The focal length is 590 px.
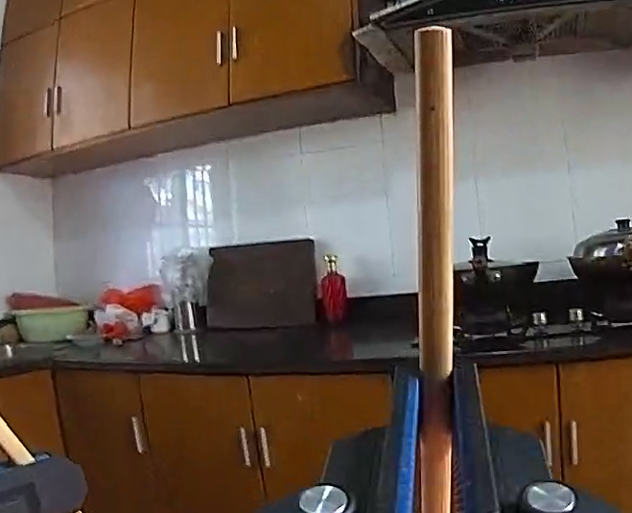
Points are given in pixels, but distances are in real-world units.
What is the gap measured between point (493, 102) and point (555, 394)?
1.019m

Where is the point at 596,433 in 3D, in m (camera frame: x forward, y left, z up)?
(1.190, -0.616, -0.411)

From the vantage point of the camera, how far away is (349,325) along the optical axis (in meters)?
1.878

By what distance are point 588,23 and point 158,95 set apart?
4.477 ft

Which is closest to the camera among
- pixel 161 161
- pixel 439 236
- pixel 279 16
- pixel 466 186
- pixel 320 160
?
pixel 439 236

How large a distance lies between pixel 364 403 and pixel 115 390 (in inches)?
31.35

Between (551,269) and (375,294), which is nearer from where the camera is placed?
(551,269)

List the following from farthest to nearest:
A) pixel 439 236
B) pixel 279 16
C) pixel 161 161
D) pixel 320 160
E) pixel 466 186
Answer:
pixel 161 161 → pixel 320 160 → pixel 466 186 → pixel 279 16 → pixel 439 236

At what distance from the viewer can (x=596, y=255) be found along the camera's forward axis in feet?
4.573

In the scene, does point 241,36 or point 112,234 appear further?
point 112,234

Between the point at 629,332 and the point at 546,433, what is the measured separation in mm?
306

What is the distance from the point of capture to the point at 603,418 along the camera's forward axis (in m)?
1.183

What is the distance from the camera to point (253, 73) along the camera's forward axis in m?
1.735

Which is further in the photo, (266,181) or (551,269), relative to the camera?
(266,181)

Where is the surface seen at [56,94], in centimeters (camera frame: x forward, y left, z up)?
(208.7, 103.2, 60.1)

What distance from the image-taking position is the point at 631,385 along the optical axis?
1.158 m

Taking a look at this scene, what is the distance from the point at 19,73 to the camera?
2.195 meters

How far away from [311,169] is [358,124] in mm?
229

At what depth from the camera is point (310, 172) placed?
6.826 feet

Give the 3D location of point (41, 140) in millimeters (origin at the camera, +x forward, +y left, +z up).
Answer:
(2122, 1094, 432)

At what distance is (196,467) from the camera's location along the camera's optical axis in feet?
5.249

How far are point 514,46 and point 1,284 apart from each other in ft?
7.182

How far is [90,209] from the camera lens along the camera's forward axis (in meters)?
2.508
